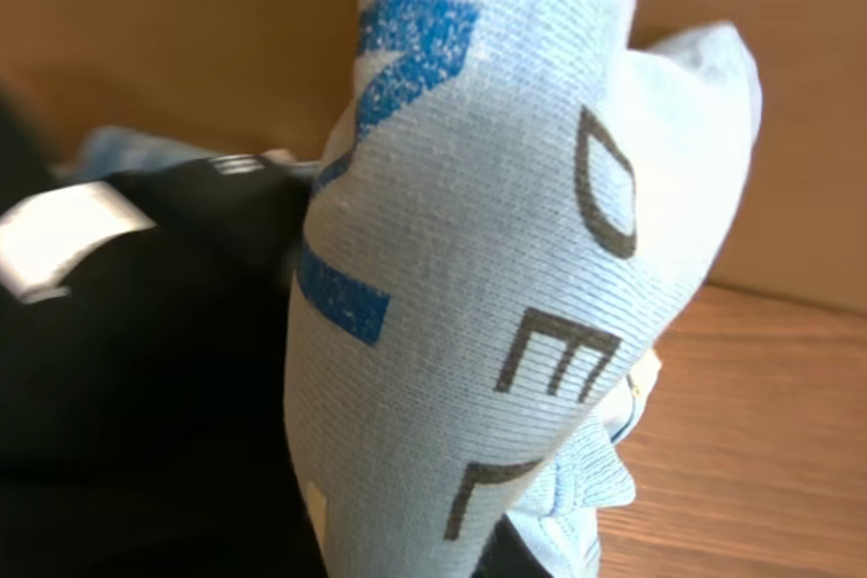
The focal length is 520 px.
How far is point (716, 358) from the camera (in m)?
0.336
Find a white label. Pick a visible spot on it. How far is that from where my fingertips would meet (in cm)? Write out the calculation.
Where the fingertips would meet: at (396, 475), depth: about 9.5 cm
White label: at (55, 227), depth: about 16.0 cm
Forward = object depth - fingertip depth = 16.0 - 9.5 = 6.5 cm
Right of the fingertips: about -10.6 cm
Down from the fingertips: about -5.3 cm
Total distance = sqrt(forward^2 + right^2 + down^2) = sqrt(6.5^2 + (-10.6)^2 + (-5.3)^2) = 13.5 cm
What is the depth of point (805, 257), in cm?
29.6
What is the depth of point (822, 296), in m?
0.334
